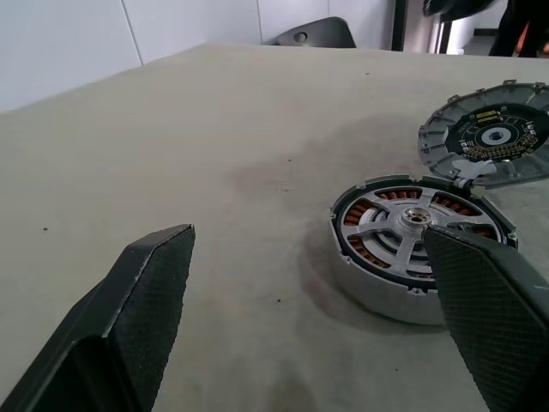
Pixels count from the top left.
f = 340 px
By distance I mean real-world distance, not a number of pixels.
Q: Give an estimate of the distance between the spot at pixel (473, 107) and the spot at pixel (353, 100).
A: 19.4 centimeters
Q: checking depth order, the spot at pixel (40, 328) or the spot at pixel (353, 100) nearer the camera?
A: The spot at pixel (40, 328)
Q: Note to self: check how much farther the spot at pixel (503, 88) is from the camera than the spot at pixel (308, 382).
A: 6.5 centimeters
Q: What's the camera's distance to the spot at pixel (473, 107)?
A: 21.2 centimeters
